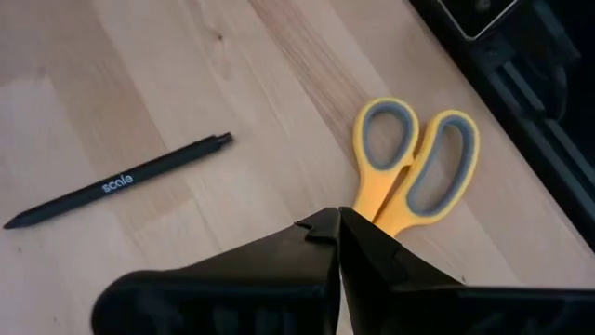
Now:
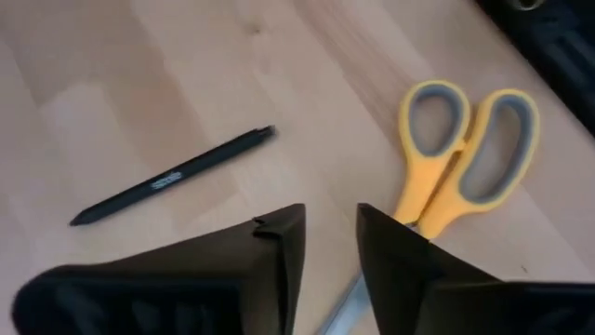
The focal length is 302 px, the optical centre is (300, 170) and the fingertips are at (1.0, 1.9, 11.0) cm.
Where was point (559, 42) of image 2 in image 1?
[498, 71]
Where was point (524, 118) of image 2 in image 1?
[467, 138]
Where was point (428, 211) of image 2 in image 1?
[377, 222]
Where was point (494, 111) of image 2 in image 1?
[440, 130]
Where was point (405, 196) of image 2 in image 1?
[357, 208]
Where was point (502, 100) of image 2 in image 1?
[448, 120]
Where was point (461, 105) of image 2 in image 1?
[411, 123]
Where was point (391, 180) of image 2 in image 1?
[345, 191]
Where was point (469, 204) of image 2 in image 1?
[416, 216]
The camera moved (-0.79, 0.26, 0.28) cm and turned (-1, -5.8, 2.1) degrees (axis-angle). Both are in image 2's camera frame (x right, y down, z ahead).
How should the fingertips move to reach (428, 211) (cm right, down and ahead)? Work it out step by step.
Match in image 1: (377, 222)
Lens distortion: small
Corrected for the turn = (377, 222) rotated by (1, 5.8, -2.1) degrees = (412, 215)
Parallax in x = 412 - 428 = -16 px
Pixels from centre = 412 - 300 = 112 px
Depth = (focal length * move right - pixels from centre * move ahead) / parallax = (302 * (-0.79) - 112 * 0.28) / (-16) = (-238.58 - 31.36) / (-16) = -269.94 / (-16) = 16.9 cm
Right of the camera = (x - centre x) * depth / focal length = (428 - 300) * 16.9 / 302 = 7.2 cm
Down from the camera = (y - centre y) * depth / focal length = (211 - 170) * 16.9 / 302 = 2.3 cm
Offset = (right, down, depth) - fingertips = (7.2, 2.3, 16.9) - (1.0, 1.9, 11.0) = (6.2, 0.4, 5.9) cm
Would the fingertips close on that exact spot? no
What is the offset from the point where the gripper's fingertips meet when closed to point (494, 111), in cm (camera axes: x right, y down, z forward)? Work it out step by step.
Match in image 1: (440, 130)
Lens distortion: small, but there's too little parallax to triangulate reliably
Estimated depth: about 16.7 cm
Right of the camera = (x - centre x) * depth / focal length = (494 - 300) * 16.7 / 302 = 10.7 cm
Down from the camera = (y - centre y) * depth / focal length = (111 - 170) * 16.7 / 302 = -3.3 cm
Offset = (right, down, depth) - fingertips = (10.7, -3.3, 16.7) - (1.0, 1.9, 11.0) = (9.7, -5.2, 5.7) cm
Would the fingertips close on that exact spot? no
